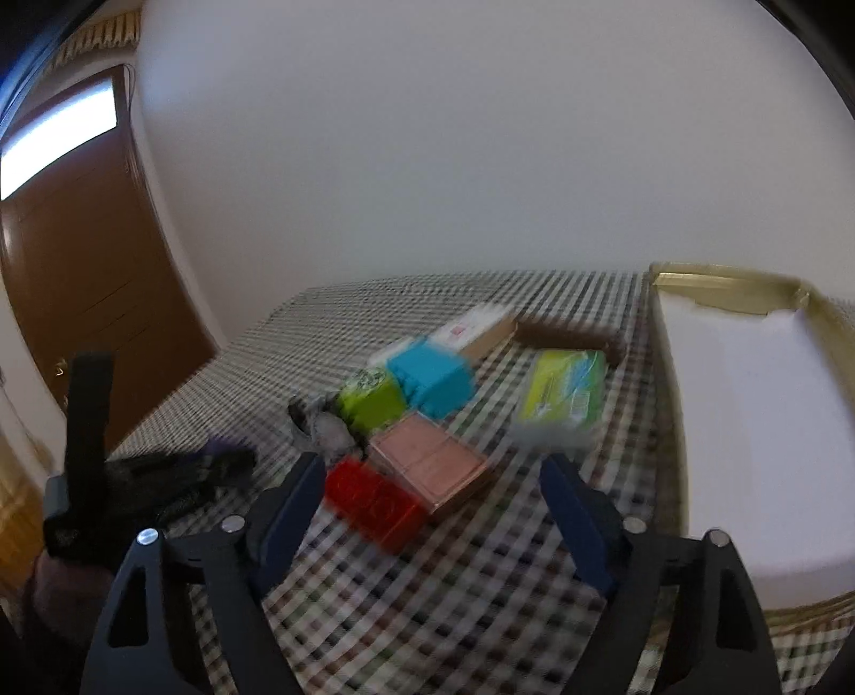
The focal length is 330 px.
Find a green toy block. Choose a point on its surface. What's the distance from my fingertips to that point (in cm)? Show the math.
Where the fingertips would meet: pixel (435, 452), depth ≈ 12.9 cm
Green toy block: pixel (372, 401), depth ≈ 23.1 cm
Forward = object depth - fingertip depth = 23.1 - 12.9 = 10.2 cm
Right of the fingertips ≈ -4.4 cm
Down from the fingertips ≈ -0.8 cm
Straight-line distance = √(forward² + right² + down²) = √(10.2² + (-4.4)² + (-0.8)²) = 11.1 cm
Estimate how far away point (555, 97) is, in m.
0.248
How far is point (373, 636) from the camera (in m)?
0.113
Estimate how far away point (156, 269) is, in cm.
102.4
